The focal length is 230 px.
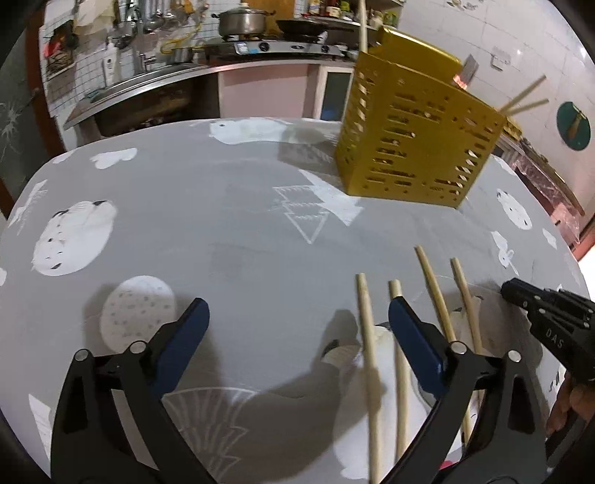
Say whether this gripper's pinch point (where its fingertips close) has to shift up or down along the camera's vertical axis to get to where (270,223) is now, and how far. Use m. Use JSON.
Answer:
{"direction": "up", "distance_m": 0.045}

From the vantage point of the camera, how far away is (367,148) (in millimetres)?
174

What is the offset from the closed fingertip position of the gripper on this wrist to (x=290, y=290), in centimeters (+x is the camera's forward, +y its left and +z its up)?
(1.1, 0.4, 0.2)

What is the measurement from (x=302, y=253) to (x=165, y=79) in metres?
0.804

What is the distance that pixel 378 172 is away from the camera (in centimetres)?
19.2

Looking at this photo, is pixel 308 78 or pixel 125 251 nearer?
pixel 125 251

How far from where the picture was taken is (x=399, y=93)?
132 millimetres

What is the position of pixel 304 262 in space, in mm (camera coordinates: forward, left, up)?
(156, -4, -17)

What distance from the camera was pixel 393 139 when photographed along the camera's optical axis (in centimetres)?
16.4

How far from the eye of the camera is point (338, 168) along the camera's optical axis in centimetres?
23.4

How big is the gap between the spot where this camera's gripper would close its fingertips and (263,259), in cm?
3.8

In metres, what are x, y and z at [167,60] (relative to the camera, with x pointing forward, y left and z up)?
(0.801, 0.693, 0.943)

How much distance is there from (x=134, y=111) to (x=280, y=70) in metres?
0.682

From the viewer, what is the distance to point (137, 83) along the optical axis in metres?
0.566

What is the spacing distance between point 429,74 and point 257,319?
28.0cm

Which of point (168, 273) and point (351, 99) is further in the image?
point (351, 99)

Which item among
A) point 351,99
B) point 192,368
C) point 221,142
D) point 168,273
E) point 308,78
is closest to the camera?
point 192,368

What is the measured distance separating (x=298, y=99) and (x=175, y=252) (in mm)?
1237

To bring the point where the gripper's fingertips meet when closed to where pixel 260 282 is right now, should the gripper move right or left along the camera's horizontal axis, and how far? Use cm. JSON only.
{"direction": "left", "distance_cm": 2.3}

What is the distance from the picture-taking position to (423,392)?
101 millimetres

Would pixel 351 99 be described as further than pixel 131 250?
Yes

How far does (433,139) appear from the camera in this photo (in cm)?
16.1

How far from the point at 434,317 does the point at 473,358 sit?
0.296 ft

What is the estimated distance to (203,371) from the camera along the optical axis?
0.337 ft

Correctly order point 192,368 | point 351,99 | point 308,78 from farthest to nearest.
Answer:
point 308,78 > point 351,99 > point 192,368

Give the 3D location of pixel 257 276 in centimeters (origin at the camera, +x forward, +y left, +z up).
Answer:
(14.5, 2.6, -2.5)

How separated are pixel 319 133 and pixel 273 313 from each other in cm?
23.0
